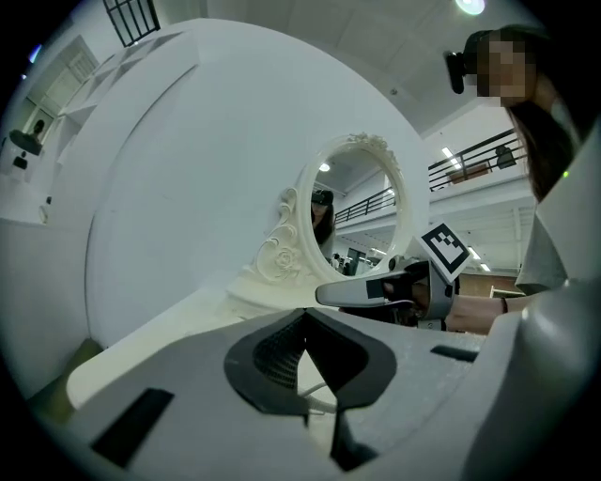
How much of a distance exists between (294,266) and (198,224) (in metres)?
0.349

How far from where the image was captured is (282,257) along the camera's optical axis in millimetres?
426

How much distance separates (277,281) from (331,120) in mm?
729

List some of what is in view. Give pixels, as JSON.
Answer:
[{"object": "cord", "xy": [314, 389]}]

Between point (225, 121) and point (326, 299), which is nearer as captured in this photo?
point (326, 299)

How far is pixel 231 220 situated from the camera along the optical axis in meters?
0.435

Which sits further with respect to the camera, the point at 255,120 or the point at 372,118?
the point at 372,118

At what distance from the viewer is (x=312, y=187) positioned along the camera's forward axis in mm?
476

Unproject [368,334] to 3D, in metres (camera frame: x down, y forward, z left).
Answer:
(0.050, 0.063, -0.035)

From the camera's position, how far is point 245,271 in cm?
41.3

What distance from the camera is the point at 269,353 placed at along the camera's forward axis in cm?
6.1

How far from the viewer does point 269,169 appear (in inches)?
18.51

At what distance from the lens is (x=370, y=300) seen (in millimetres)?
122

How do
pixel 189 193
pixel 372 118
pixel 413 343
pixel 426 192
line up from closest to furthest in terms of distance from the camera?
pixel 413 343 → pixel 189 193 → pixel 372 118 → pixel 426 192

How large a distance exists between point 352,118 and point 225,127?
607mm

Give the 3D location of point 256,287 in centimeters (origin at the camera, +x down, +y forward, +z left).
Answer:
(14.0, 39.1, 13.2)

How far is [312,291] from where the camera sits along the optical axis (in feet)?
1.499

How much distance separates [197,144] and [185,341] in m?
0.652
